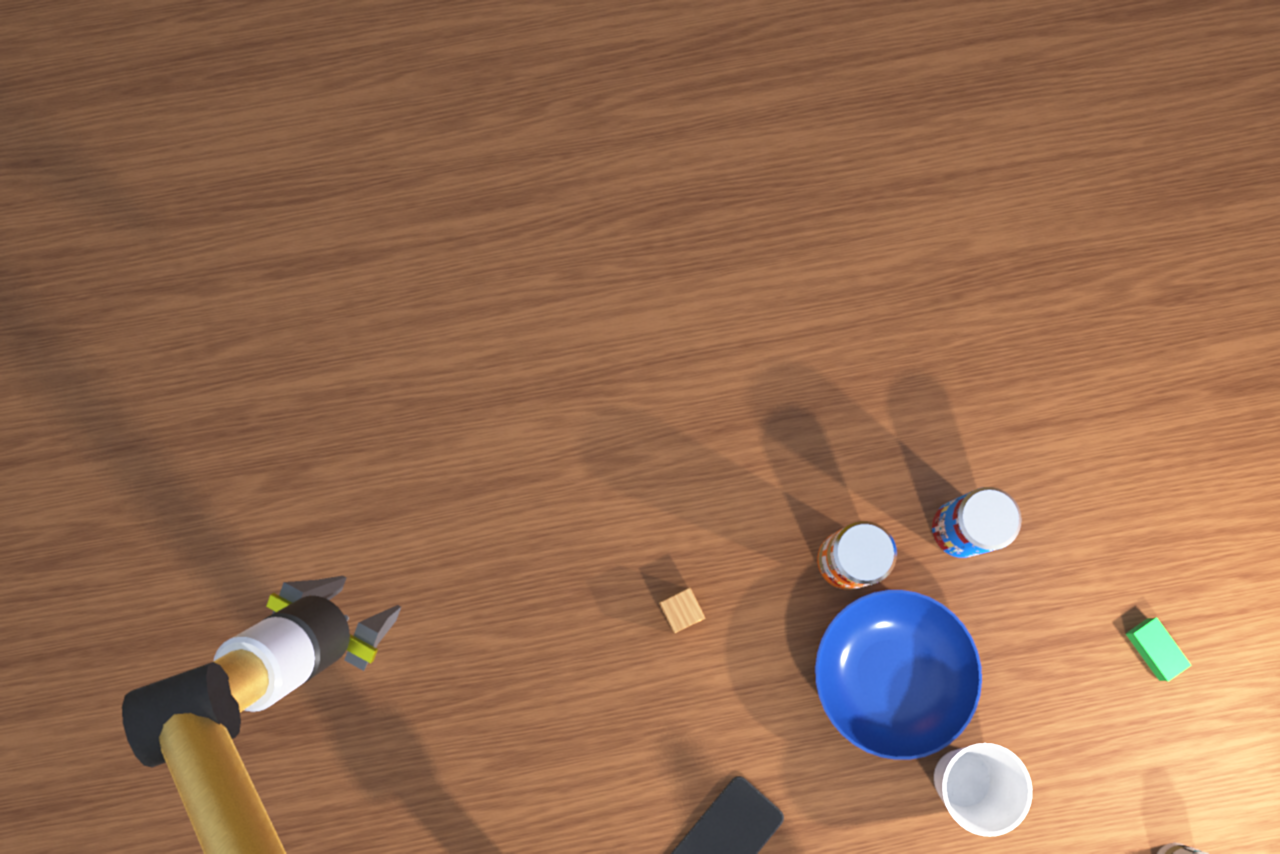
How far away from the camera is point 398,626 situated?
1.337 m

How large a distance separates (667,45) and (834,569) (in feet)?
2.225

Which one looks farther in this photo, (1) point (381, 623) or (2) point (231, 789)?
(1) point (381, 623)

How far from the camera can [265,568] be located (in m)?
1.349

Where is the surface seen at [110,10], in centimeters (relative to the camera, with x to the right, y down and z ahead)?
(-65.7, -51.7, 147.3)

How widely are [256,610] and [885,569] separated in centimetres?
69.9

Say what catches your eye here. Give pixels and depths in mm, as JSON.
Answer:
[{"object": "cup", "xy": [984, 788], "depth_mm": 1300}]

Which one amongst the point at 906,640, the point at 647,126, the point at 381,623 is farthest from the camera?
the point at 647,126

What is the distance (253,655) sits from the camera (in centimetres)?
84.1

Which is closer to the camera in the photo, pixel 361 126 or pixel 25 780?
pixel 25 780

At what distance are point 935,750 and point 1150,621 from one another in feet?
0.943

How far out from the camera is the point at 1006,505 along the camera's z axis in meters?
1.238

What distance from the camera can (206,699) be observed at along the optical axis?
75.9 cm

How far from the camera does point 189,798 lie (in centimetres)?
71.5

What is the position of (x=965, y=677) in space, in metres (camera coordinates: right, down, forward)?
(0.356, 0.274, 1.298)

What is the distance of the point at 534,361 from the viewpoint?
4.567 ft

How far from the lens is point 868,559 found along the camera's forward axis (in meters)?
1.228

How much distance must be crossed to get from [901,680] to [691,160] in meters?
0.657
